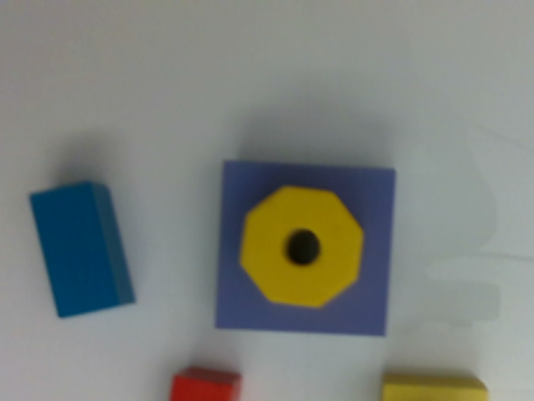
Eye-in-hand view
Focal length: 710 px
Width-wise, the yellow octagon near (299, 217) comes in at 5 centimeters.
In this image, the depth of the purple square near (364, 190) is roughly 33 centimeters.
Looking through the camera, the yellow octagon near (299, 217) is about 30 centimeters away.
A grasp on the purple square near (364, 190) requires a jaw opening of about 8 centimeters.
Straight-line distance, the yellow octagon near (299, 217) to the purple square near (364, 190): 4 centimeters.
